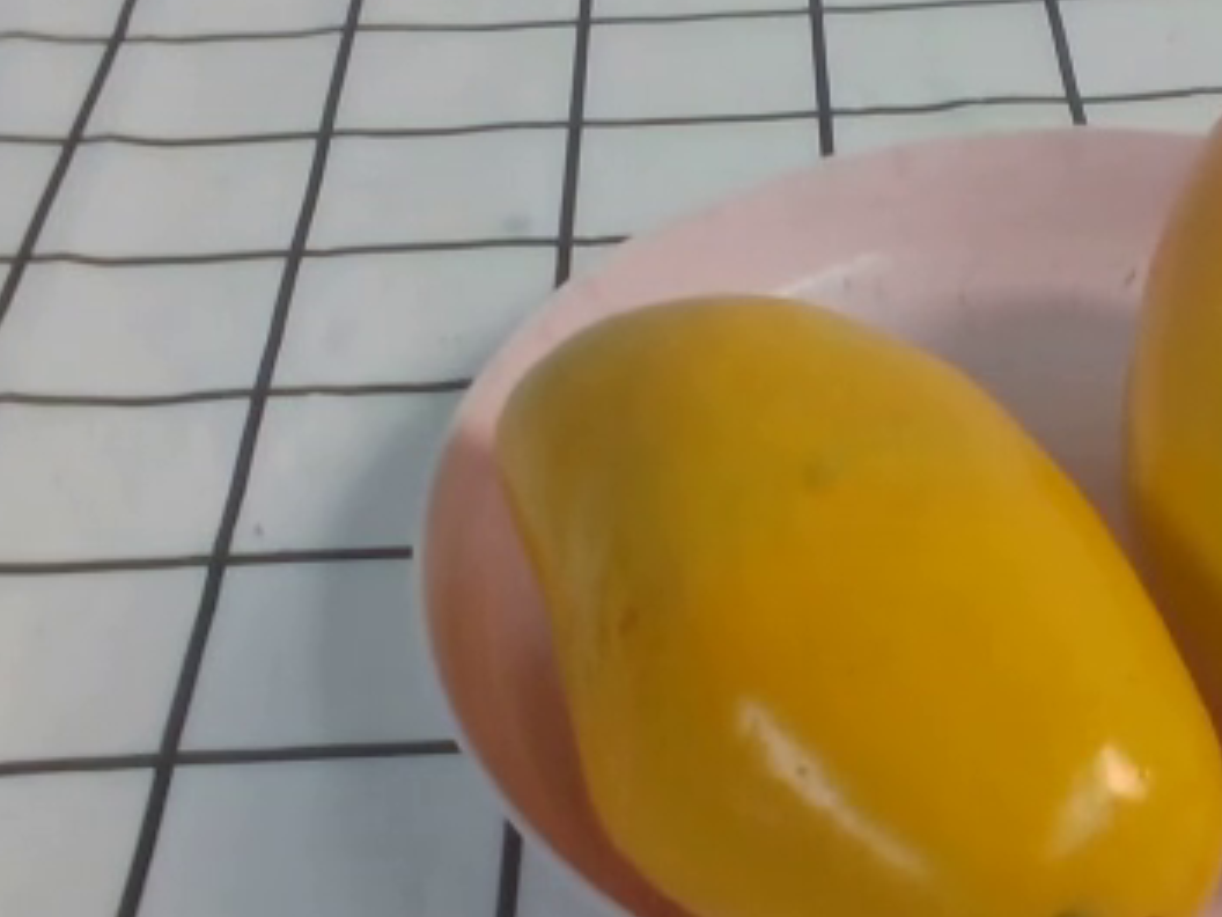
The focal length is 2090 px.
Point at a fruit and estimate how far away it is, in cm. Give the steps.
Pixel: (855, 647)
Opposite edges: (573, 733), (1136, 581)
Span in pixels = √((1136 − 573)² + (733 − 581)²) = 583 px
Real span ≈ 6.4 cm
Depth = focal length × real span / span in pixels = 2090 × 6.4 / 583 = 22.9 cm
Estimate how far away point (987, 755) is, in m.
0.209
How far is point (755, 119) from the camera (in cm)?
40.1
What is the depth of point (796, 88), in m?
0.409
